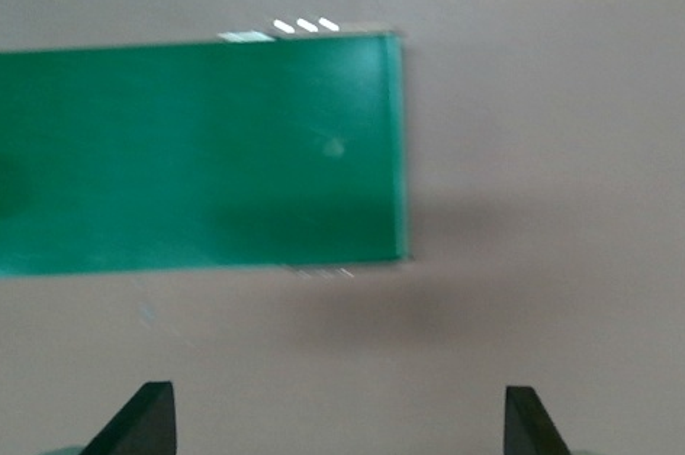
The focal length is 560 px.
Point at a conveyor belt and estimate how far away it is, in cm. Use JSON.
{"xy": [161, 158], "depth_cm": 36.5}
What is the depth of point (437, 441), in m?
0.487
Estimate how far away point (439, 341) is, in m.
0.468
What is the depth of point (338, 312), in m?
0.462
